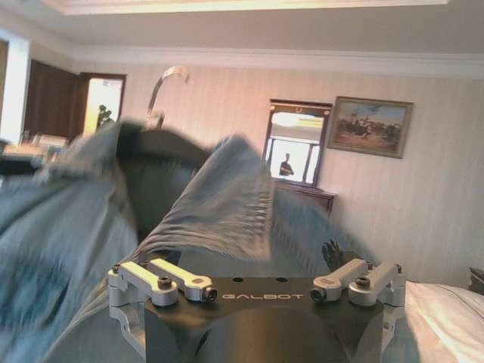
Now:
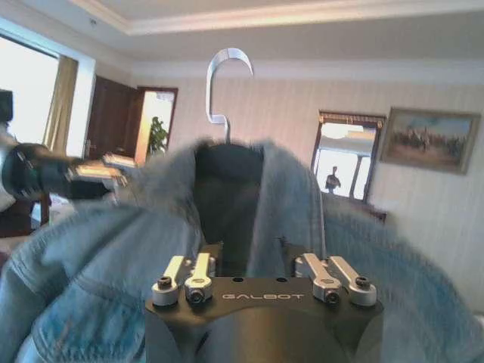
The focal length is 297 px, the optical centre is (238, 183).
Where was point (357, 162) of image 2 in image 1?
[309, 149]
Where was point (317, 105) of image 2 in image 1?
[268, 94]
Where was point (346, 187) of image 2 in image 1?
[299, 174]
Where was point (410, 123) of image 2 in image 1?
[354, 111]
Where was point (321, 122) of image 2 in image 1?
[272, 110]
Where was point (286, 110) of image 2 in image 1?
[238, 99]
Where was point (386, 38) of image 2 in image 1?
[330, 28]
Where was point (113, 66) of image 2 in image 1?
[52, 50]
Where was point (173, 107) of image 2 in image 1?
[121, 95]
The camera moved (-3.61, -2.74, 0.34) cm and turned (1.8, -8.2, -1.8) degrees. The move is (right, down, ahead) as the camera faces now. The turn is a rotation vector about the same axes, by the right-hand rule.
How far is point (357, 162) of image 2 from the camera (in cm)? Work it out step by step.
Same point in image 1: (309, 149)
Lens distortion: small
Without the rotation = (309, 149) rotated by (-1.8, 8.2, 1.8) degrees = (357, 160)
Parallax in y = 160 - 162 = -2 px, too small to triangulate
Depth by eye ≈ 341.8 cm
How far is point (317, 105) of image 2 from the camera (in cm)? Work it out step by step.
Same point in image 1: (268, 94)
Lens distortion: small
Without the rotation = (268, 94) rotated by (-1.8, 8.2, 1.8) degrees = (314, 104)
Parallax in x = 314 - 317 = -3 px, too small to triangulate
Depth by eye ≈ 367.0 cm
